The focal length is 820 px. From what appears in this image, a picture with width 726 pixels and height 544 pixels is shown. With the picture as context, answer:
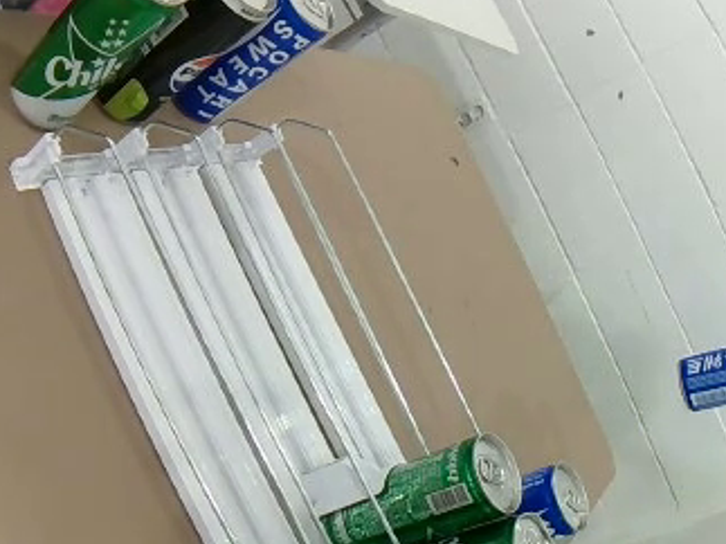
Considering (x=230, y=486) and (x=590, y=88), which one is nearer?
(x=230, y=486)

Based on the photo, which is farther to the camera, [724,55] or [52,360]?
[724,55]

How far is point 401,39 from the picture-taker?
6.810 feet

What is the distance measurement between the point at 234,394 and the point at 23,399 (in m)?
0.153

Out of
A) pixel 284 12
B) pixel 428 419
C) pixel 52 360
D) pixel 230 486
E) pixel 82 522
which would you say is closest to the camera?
pixel 82 522

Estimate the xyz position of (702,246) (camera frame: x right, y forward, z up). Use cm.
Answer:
(75.0, 170.8, 7.2)

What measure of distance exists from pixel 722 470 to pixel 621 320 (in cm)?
43.1

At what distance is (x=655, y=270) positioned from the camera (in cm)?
177.7

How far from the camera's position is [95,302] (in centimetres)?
46.9

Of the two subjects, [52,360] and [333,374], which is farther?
[333,374]

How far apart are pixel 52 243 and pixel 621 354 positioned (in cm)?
160.7

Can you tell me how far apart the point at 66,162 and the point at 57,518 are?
21.7 cm

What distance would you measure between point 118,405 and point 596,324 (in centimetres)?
157.1

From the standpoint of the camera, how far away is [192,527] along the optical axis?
1.496ft

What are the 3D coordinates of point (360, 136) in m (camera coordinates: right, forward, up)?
(-0.004, 0.832, 0.140)

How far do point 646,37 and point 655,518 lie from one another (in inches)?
45.04

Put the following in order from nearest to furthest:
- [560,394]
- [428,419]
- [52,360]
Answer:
[52,360] → [428,419] → [560,394]

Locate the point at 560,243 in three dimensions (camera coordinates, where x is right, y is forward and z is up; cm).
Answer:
(46.6, 189.7, 7.2)

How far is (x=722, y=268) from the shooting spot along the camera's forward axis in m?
1.688

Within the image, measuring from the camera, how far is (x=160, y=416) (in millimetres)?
465

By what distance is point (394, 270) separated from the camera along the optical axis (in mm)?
770

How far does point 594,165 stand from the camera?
1830 mm

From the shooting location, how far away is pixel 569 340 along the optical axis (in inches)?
74.55
